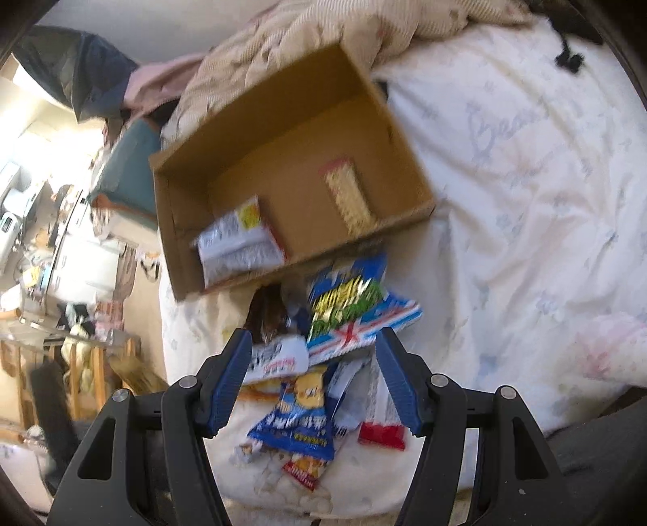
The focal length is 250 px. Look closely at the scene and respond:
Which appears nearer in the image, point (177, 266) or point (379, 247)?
point (379, 247)

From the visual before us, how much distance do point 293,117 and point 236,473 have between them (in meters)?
0.464

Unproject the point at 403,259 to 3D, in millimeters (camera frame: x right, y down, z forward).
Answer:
(87, -9, 229)

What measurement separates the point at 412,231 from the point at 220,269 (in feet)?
0.688

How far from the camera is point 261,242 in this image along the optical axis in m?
0.278

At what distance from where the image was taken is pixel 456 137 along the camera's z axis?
22.1 cm

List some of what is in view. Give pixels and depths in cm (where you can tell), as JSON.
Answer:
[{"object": "white quilted bed", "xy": [525, 182]}, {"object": "tan wafer bar", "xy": [349, 198], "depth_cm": 25.9}, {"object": "rumpled blanket", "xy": [323, 24]}, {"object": "box", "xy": [409, 202], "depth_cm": 23.8}]

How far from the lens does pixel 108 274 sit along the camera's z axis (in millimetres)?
2001

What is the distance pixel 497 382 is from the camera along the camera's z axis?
14.6 centimetres

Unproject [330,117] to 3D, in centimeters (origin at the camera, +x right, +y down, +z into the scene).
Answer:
(2.2, -18.7, 26.8)

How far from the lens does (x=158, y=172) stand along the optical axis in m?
0.268

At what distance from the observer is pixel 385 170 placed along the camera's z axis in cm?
24.9

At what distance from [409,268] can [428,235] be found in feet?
0.123

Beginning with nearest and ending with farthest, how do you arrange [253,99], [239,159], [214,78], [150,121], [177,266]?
[253,99] → [177,266] → [239,159] → [214,78] → [150,121]

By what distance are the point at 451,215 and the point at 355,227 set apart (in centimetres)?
10.2

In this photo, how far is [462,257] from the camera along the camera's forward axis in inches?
7.59

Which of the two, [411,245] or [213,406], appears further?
[411,245]

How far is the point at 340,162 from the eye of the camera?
268 millimetres
